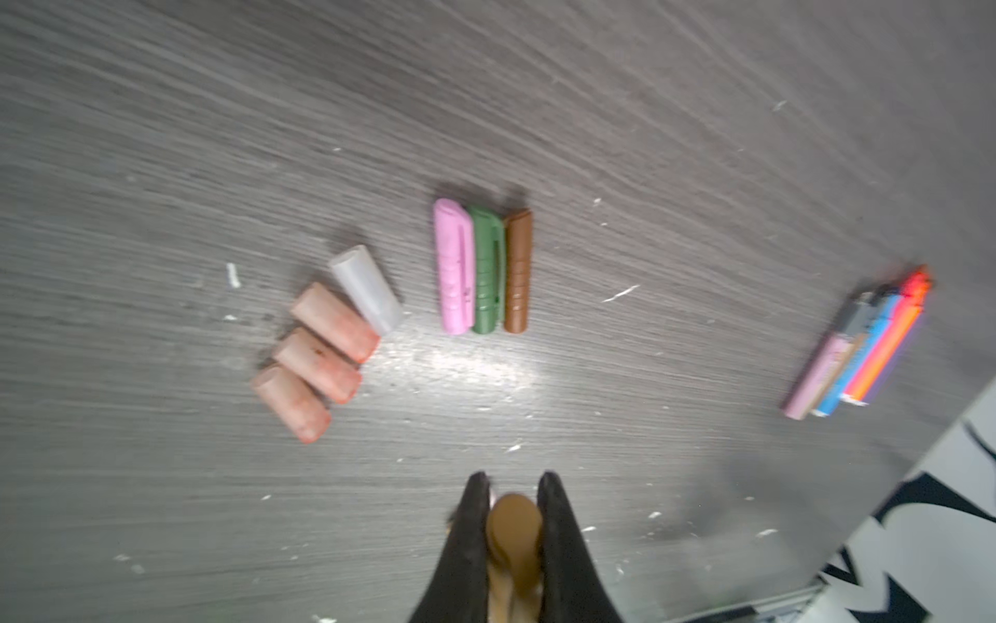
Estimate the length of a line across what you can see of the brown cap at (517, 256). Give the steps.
Real size ≈ 5.8 cm
Edges: (517, 210), (517, 334)
Size in pixels = 334 - 210 = 124 px
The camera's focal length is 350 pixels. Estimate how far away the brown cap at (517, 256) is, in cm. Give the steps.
Depth = focal length * real size / size in pixels = 350 * 5.8 / 124 = 16.4 cm
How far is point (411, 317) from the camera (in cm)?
17.0
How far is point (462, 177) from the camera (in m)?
0.15
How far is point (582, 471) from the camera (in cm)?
26.4
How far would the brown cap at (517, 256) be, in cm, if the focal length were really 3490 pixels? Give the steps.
Depth = focal length * real size / size in pixels = 3490 * 5.8 / 124 = 163.2 cm
